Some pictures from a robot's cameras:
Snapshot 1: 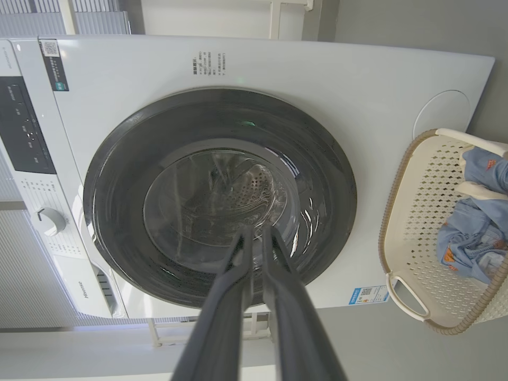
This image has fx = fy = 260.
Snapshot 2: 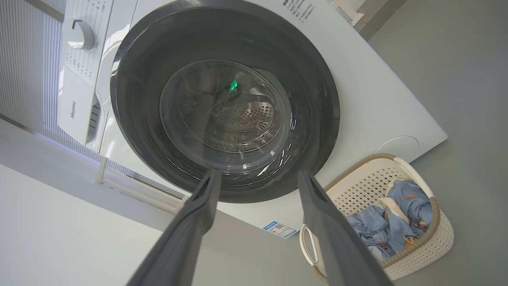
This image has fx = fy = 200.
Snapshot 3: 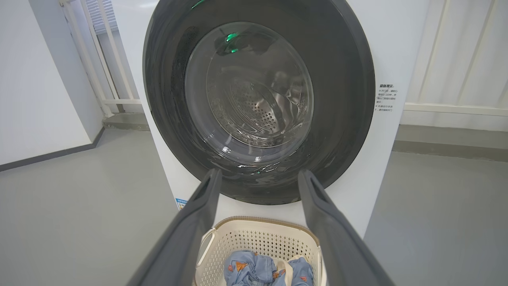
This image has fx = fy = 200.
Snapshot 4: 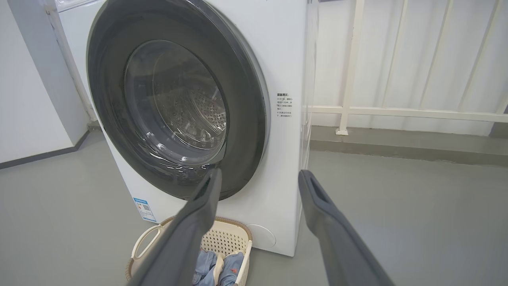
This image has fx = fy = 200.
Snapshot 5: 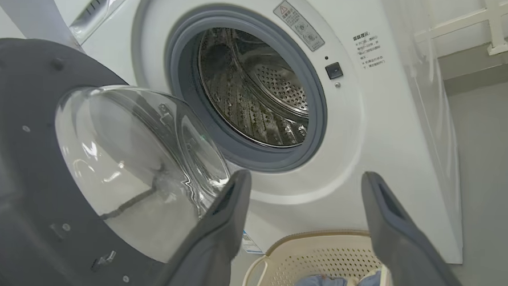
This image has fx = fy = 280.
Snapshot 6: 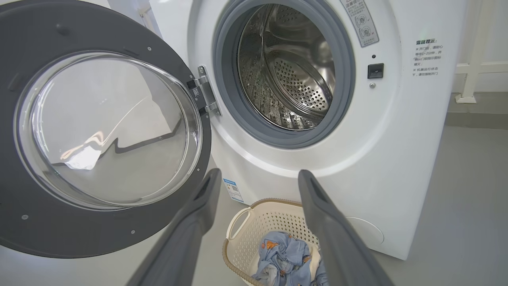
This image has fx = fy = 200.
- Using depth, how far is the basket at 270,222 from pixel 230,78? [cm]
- I'd say 42.1 cm.
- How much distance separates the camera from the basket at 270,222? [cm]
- 57.8 cm, roughly.
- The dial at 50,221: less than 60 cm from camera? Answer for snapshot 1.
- Yes.
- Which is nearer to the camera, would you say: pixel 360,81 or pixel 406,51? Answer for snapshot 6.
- The nearer one is pixel 406,51.
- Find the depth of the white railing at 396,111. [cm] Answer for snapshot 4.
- Approximately 101.7 cm.
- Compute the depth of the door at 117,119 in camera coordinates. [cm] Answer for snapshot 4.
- 50.7 cm, roughly.
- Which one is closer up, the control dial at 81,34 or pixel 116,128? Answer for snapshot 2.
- It's the control dial at 81,34.
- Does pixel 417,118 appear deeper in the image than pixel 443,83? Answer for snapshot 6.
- Yes.
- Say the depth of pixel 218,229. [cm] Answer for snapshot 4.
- The depth is 56.5 cm.
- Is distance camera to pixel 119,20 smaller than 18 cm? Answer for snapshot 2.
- No.
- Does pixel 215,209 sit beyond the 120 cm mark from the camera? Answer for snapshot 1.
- No.
